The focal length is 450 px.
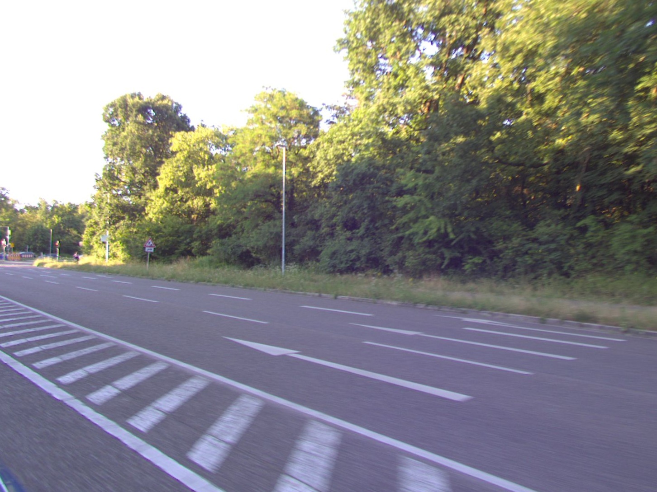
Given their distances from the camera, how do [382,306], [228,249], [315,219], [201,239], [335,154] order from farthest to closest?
[201,239]
[228,249]
[315,219]
[335,154]
[382,306]

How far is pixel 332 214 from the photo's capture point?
29.5 metres

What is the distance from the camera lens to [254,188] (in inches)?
1299

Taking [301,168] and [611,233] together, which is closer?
[611,233]

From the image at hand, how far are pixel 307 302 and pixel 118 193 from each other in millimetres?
49011

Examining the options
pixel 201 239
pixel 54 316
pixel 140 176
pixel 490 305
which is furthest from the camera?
pixel 140 176

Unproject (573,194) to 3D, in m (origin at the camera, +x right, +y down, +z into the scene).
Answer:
(11.77, -2.41, 21.11)

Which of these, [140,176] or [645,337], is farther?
[140,176]

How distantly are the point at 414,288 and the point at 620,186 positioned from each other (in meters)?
9.52

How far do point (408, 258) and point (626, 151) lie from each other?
10.3m

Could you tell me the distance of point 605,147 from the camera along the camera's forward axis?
20083 millimetres

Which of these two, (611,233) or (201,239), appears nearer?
(611,233)

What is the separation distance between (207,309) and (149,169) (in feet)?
146

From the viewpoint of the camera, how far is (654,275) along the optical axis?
51.7 feet

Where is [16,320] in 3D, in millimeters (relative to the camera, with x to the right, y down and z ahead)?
(-6711, 1560, 10040)

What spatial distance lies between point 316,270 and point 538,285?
1392cm

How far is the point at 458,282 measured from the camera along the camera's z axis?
2042 centimetres

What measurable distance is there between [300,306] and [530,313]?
7205 mm

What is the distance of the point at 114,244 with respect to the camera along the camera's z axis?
53.2m

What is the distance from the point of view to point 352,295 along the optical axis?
18095 mm

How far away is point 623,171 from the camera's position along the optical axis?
59.1 feet

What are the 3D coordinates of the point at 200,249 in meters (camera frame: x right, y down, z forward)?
(-12.93, 0.32, 46.47)

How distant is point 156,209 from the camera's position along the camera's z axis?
51116 millimetres
